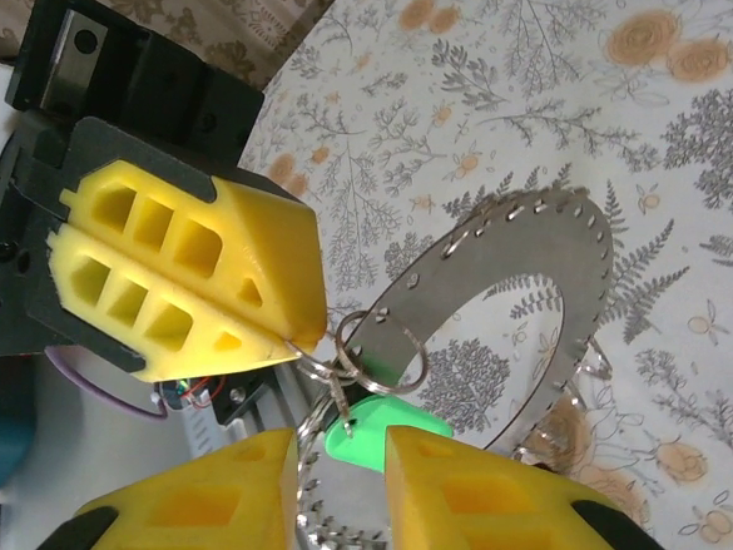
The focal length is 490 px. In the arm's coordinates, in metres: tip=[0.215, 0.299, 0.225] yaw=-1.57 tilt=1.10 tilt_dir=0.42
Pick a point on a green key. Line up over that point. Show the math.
Green key: pixel (372, 417)
Spot straight below the gripper: (606, 498)
Gap right in the image: about -0.009 m
Gap up in the image: about 0.011 m
Image right, in the arm's axes = (cos(yaw), sin(yaw)) = (cos(-1.57), sin(-1.57)) = (0.001, -1.000)
Image up, in the arm's axes = (-sin(yaw), cos(yaw)) = (1.000, 0.001)
Move = gap right * image right + gap up * image up = -0.009 * (0.001, -1.000) + 0.011 * (1.000, 0.001) = (0.011, 0.009) m
New position = tip + move = (0.215, 0.299) + (0.011, 0.009) = (0.226, 0.308) m
Distance to move = sqrt(0.011^2 + 0.009^2) = 0.014 m
Lined up already (within 0.02 m)? 0.014 < 0.02, so yes
